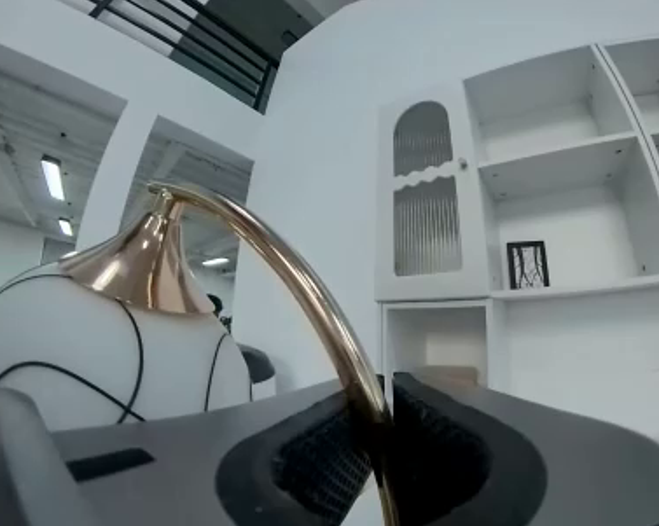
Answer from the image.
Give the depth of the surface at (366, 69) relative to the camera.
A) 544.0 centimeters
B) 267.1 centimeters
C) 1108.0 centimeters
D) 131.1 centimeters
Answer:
D
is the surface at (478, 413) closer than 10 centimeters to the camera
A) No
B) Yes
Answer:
B
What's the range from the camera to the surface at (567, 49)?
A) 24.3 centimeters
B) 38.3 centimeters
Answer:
B
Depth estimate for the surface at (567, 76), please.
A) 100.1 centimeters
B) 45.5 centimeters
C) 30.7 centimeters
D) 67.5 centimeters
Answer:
B
